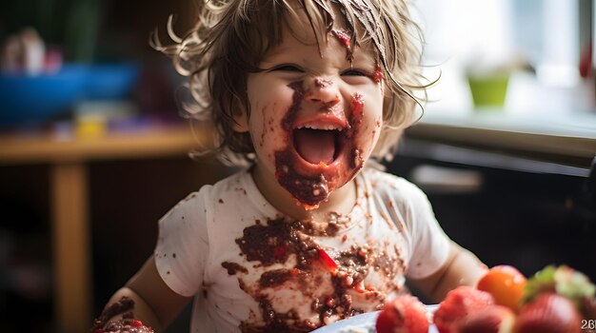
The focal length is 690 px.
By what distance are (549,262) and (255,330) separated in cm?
41

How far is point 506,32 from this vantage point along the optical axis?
164 cm

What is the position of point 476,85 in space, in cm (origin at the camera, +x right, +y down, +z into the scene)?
(35, -16, 136)

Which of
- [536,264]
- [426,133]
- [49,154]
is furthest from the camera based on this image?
[49,154]

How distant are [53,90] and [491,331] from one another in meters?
1.23

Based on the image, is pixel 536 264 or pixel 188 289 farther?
pixel 536 264

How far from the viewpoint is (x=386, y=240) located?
62 cm

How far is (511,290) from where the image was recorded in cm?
50

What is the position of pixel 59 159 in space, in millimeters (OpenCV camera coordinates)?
(-502, -15, 1445)

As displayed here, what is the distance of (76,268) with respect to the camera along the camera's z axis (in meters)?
1.44

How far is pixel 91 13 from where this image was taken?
1574mm

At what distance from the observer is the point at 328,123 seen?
536mm

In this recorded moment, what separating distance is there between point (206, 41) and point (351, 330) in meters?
0.29

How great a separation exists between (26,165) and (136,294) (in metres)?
1.09

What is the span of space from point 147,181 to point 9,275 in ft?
1.19

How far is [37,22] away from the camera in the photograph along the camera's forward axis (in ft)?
5.10

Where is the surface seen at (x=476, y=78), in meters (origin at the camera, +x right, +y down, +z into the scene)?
(0.35, -0.17, 1.36)

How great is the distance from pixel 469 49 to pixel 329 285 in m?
1.07

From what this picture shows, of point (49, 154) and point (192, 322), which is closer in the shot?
point (192, 322)

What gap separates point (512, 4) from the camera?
164 centimetres

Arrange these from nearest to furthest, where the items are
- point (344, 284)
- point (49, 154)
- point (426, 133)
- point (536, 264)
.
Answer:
point (344, 284)
point (536, 264)
point (426, 133)
point (49, 154)

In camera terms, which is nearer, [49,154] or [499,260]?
[499,260]

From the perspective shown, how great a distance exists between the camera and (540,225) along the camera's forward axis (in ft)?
2.78
